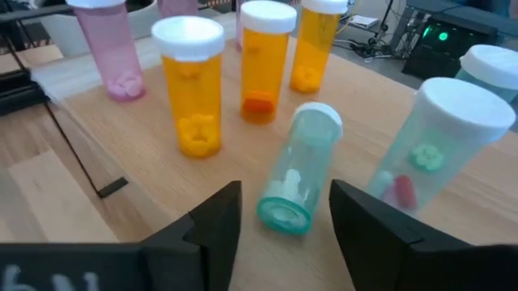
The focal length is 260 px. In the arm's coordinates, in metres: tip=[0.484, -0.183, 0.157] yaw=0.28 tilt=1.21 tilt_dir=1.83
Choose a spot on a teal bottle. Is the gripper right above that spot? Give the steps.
Teal bottle: at (298, 166)
Where the gripper would land: (287, 190)
Offset right in the image ~ 0.003 m
Offset up in the image ~ 0.004 m
Image right, in the arm's axes = (cos(yaw), sin(yaw)) = (cos(0.28), sin(0.28)) = (0.961, 0.276)
Image up, in the arm's axes = (-sin(yaw), cos(yaw)) = (-0.276, 0.961)
Move = offset right * image right + offset up * image up = 0.003 * (0.961, 0.276) + 0.004 * (-0.276, 0.961) = (0.002, 0.005) m
New position = tip + move = (0.484, -0.183) + (0.002, 0.005) = (0.486, -0.178) m
Length of the move = sqrt(0.002**2 + 0.005**2) = 0.005 m
Lined up (within 0.02 m)? 0.005 < 0.02, so yes
